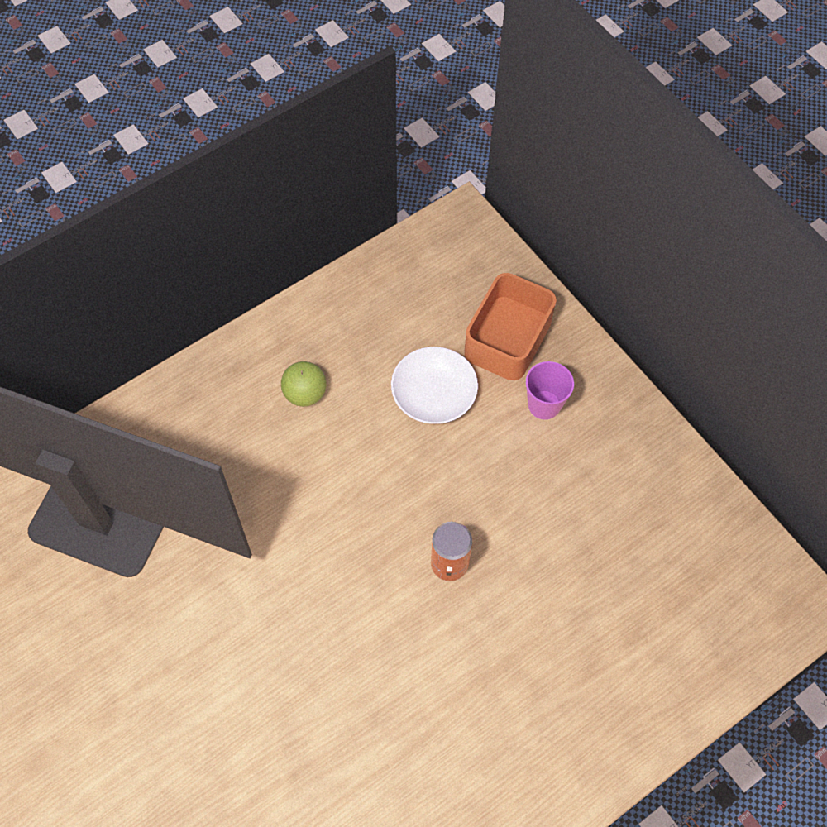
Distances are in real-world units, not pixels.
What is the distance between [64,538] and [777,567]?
4.065ft

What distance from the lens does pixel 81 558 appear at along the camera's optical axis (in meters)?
2.007

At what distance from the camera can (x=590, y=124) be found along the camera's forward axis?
197.8 cm

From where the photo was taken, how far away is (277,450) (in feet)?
6.923

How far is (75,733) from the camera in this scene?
1.888 metres

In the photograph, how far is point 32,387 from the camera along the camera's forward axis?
248.6cm

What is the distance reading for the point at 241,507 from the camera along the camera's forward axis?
2061 mm

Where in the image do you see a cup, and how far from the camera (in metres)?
[547,389], 2.156 metres

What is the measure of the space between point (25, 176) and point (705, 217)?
2.309 m

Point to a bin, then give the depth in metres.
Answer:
(509,326), 2.224 metres

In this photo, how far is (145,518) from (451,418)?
0.565m

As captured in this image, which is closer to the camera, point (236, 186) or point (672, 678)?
point (672, 678)

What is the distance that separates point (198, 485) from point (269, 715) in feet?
1.492

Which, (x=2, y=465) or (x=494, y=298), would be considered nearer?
(x=2, y=465)

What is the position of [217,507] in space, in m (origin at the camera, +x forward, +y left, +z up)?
(1.736, 0.293, -0.140)

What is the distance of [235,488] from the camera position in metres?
2.077

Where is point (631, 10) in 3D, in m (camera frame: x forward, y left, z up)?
(3.758, -0.703, 1.300)

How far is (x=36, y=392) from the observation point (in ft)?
8.232
